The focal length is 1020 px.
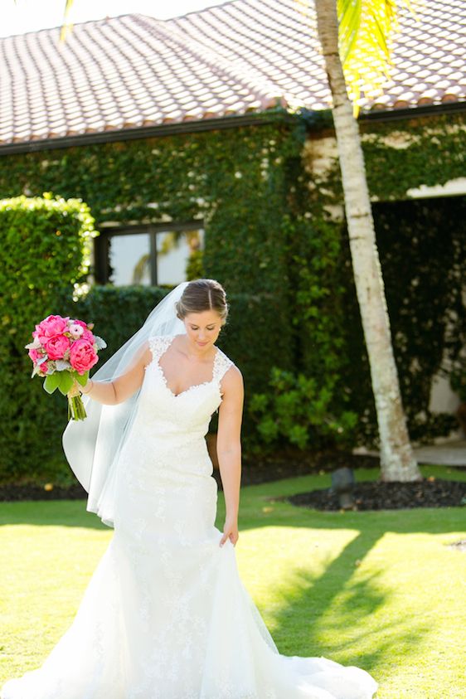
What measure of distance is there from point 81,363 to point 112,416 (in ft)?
2.17

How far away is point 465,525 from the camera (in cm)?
818

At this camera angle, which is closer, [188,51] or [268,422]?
[268,422]

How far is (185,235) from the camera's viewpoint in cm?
1308

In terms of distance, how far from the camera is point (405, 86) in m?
12.4

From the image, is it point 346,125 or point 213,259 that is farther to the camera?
point 213,259

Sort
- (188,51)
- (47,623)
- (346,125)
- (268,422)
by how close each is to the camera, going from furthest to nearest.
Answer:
(188,51)
(268,422)
(346,125)
(47,623)

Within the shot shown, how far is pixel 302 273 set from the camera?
40.8 feet

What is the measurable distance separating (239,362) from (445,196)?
131 inches

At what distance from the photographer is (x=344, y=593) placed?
21.0 feet

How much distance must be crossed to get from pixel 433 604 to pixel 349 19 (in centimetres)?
567

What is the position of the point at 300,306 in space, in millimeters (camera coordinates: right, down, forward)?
(841, -537, 12633)

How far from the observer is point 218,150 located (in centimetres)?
1247

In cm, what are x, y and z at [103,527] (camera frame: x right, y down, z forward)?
(-112, 154, 874)

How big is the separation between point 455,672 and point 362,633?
0.79 meters

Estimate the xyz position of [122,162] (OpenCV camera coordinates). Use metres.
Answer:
(-1.41, -2.38, 12.96)

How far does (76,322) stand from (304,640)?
86.5 inches

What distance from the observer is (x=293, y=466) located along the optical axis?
1216cm

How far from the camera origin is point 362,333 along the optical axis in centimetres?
1296

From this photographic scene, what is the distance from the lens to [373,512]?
900 centimetres

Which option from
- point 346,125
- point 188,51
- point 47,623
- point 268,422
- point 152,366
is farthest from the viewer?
point 188,51

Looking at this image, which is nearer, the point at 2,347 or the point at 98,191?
the point at 2,347

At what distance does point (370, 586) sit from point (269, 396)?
5.70m
